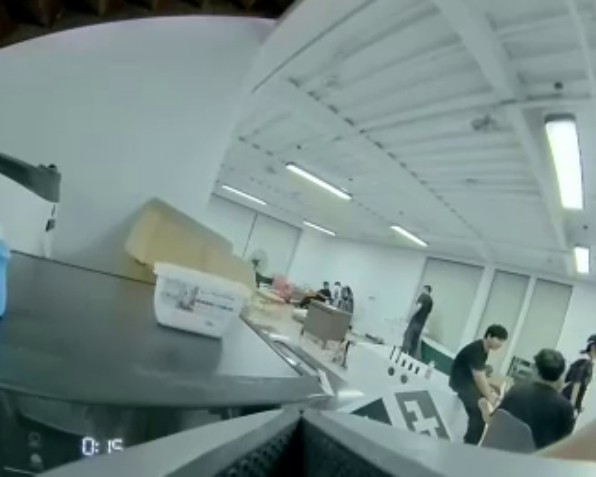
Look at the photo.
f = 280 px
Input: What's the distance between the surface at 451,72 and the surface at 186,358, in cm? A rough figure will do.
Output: Around 230 centimeters.
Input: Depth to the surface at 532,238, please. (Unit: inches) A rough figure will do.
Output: Close to 137 inches.
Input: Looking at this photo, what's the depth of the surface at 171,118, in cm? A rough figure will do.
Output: The depth is 148 centimeters.
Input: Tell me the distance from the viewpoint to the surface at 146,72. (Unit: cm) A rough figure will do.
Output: Depth: 133 centimeters.
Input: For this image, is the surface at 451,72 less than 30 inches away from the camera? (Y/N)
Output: N
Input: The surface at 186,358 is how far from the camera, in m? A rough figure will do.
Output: It's 0.33 meters away.
